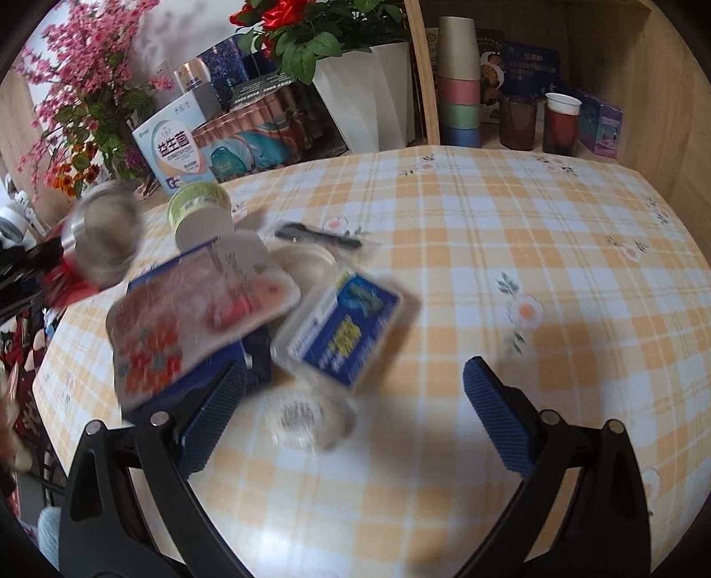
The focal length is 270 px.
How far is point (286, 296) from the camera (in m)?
0.177
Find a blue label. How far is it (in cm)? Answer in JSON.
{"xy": [339, 342], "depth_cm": 15.1}
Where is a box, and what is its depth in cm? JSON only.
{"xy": [164, 139], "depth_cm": 47.8}
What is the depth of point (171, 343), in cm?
15.3
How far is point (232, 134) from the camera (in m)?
0.395
